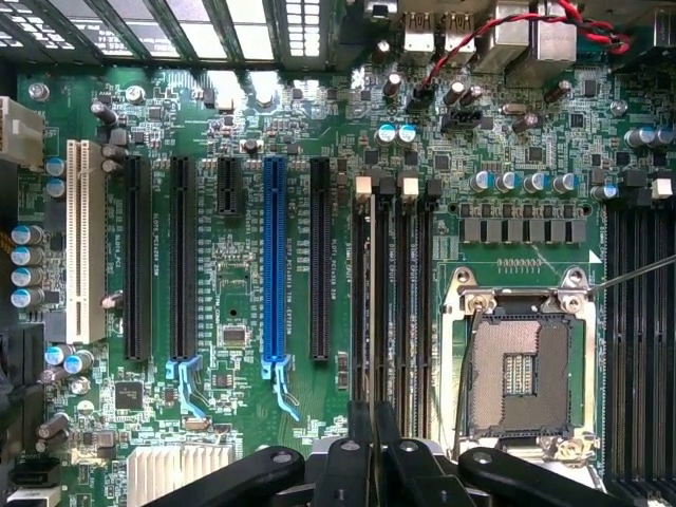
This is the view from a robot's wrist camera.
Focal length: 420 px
Input: What's the depth of pixel (664, 213) in this frame? (Unit: centimeters) Digits only.
Output: 19.9
Input: What's the depth of the empty CPU socket at (520, 364) in this frame? (Unit: centimeters) Digits only.
Output: 19.8
Input: What's the depth of pixel (598, 120) in this frame? (Unit: centimeters) Digits only.
Output: 20.1
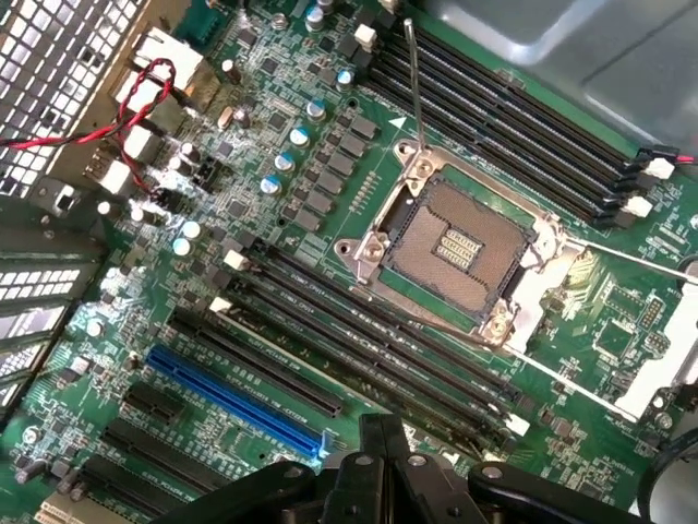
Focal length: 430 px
Input: What's the depth of the open CPU socket at (458, 246) in this frame? (Unit: centimeters) Digits only.
Output: 20.9
Input: What's the depth of pixel (385, 168) in this frame? (Unit: centimeters) Digits only.
Output: 20.7
Input: What's the depth of pixel (482, 401) in this frame? (Unit: centimeters) Digits only.
Output: 20.7
